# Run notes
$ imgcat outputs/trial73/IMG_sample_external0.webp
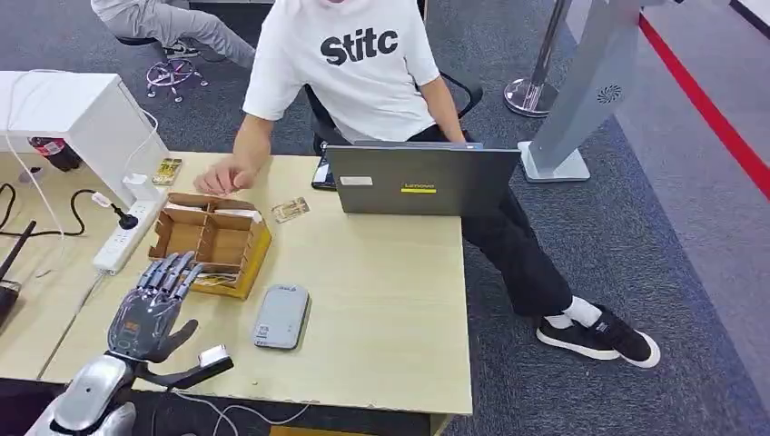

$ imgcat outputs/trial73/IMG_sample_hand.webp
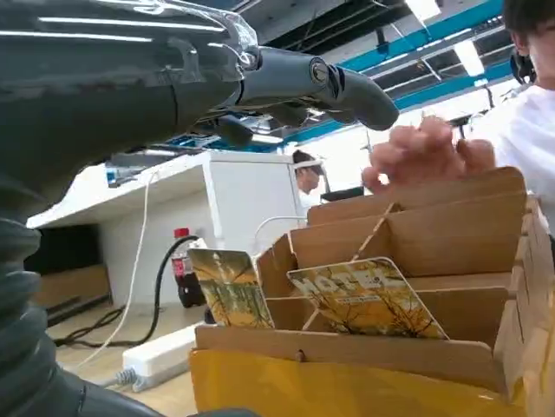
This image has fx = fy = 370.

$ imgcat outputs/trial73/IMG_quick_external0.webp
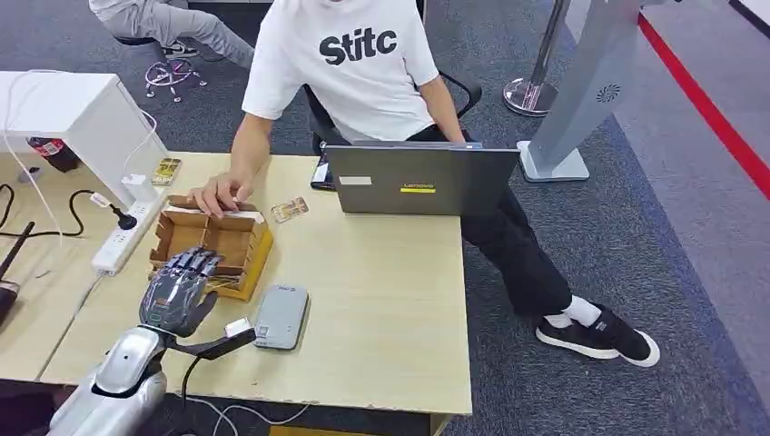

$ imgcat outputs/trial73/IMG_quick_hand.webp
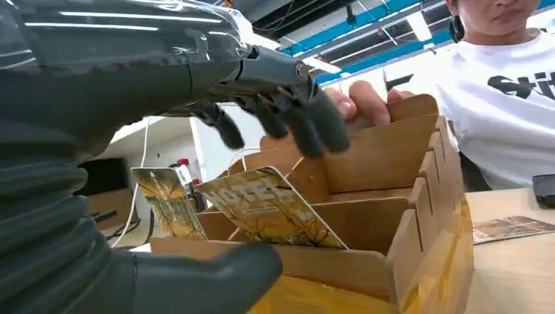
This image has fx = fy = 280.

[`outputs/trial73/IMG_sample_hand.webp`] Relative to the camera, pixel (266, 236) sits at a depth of 600 mm.
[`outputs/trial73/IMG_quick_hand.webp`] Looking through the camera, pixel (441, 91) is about 634 mm away.
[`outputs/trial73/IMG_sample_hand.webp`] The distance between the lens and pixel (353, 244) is 322 mm.
